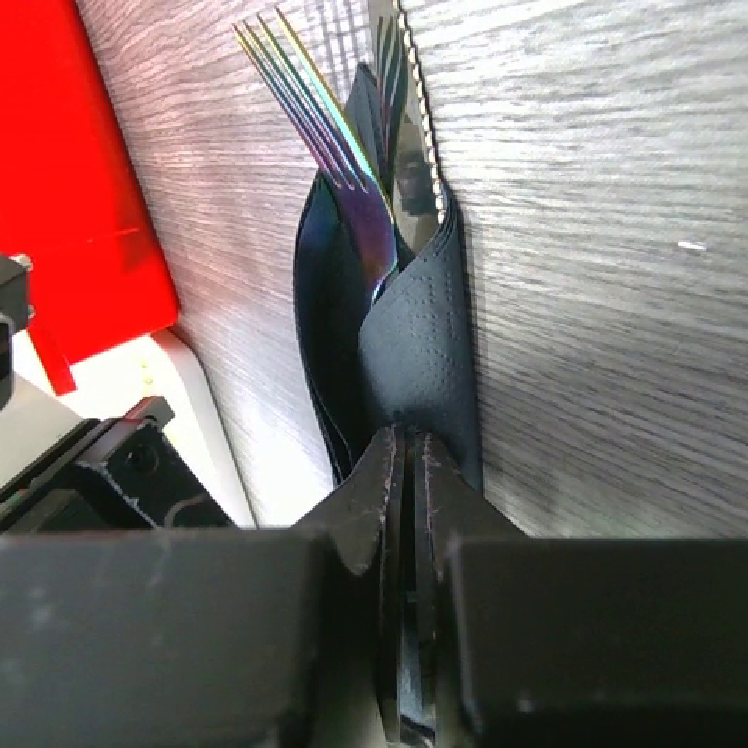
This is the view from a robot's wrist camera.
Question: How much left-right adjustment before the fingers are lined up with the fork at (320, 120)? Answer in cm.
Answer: 2.2 cm left

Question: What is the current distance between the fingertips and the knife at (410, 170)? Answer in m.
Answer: about 0.064 m

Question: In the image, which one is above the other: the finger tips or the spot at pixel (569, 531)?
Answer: the finger tips

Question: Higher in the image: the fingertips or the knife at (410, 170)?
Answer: the knife at (410, 170)

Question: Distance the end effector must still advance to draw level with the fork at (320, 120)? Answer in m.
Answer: about 0.056 m

